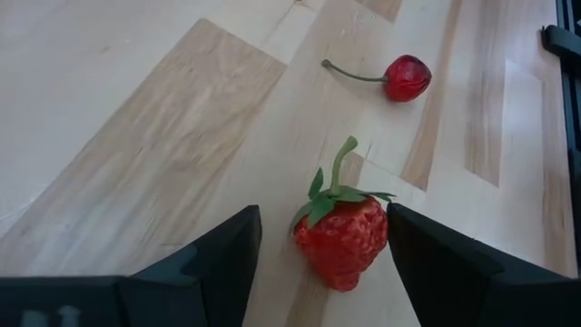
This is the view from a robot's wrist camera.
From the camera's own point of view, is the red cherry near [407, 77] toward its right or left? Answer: right
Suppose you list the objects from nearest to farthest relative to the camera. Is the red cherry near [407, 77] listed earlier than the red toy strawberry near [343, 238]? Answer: no
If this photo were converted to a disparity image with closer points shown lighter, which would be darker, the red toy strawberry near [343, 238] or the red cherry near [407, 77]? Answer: the red cherry
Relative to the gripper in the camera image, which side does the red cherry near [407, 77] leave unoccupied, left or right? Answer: left
